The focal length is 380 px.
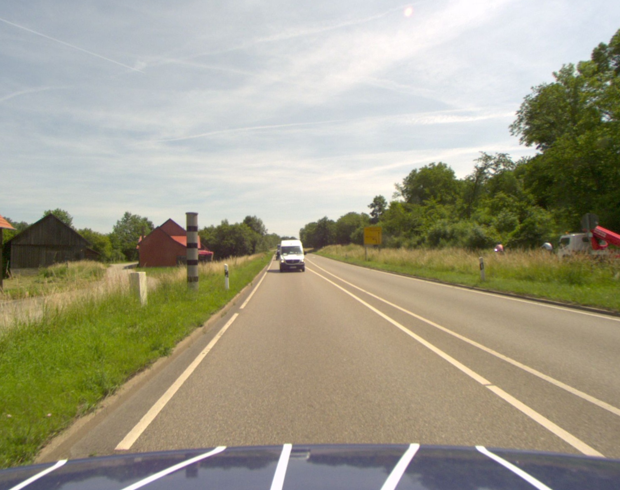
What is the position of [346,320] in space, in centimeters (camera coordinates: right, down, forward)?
(85, 183, 903)

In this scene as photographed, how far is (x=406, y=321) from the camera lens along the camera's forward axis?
879 cm

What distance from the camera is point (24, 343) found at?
5015 mm

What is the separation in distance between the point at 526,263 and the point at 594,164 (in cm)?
2623

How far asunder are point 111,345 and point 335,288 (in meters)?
11.5

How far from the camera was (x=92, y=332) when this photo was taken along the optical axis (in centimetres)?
638

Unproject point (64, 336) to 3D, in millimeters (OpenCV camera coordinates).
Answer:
(-4264, 1595, 6228)

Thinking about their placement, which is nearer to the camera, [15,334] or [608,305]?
[15,334]

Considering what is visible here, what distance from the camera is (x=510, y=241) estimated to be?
115 ft

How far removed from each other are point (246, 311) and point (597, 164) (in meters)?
36.3

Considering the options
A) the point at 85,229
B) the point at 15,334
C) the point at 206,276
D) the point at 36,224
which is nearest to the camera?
the point at 15,334

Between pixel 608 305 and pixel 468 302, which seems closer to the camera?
pixel 608 305

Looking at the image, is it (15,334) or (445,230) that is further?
(445,230)

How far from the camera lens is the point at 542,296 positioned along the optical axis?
10.8 m

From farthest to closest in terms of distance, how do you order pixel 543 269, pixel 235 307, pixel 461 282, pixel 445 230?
pixel 445 230, pixel 461 282, pixel 543 269, pixel 235 307

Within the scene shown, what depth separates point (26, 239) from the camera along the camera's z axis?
54980 mm

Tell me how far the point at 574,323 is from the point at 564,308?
168 cm

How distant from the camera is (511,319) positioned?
8763mm

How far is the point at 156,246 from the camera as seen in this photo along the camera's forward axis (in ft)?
194

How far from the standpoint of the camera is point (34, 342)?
17.4ft

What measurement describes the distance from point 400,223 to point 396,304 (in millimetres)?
57759

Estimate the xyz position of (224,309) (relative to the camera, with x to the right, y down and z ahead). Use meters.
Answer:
(-2.43, 1.83, 10.38)

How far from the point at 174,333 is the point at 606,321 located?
9.00 meters
